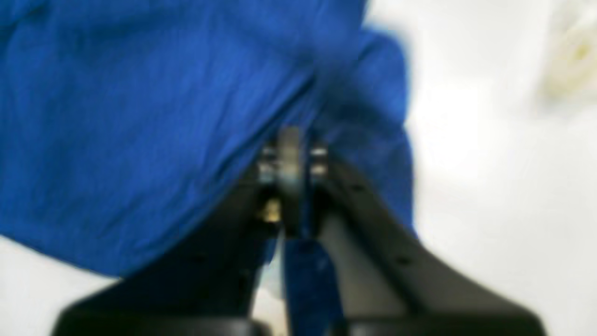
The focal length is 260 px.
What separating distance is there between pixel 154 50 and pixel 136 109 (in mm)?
48

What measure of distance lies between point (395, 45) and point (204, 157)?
168 millimetres

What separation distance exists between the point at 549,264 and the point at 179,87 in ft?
1.03

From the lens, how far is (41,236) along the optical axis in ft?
0.67

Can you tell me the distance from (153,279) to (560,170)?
10.24 inches

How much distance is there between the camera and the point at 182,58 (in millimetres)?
197

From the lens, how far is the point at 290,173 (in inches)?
3.54

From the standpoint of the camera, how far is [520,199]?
189 mm

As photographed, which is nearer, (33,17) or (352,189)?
(352,189)

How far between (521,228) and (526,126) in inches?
2.98

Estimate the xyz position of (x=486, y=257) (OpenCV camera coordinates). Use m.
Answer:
(0.141, 0.067, 0.191)

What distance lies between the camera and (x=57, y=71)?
19.9 cm

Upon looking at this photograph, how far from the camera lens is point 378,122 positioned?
0.19m

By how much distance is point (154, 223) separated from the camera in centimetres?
20.4

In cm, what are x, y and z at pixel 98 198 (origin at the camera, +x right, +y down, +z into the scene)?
(-16.2, 2.4, 20.5)

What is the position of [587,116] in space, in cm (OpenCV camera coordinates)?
(21.2, -3.8, 18.4)

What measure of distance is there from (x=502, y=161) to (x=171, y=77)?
0.26m

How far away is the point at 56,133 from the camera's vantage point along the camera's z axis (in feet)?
0.67

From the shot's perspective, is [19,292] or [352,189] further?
[19,292]

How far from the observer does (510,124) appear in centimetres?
18.8

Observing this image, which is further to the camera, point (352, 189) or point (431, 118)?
point (431, 118)
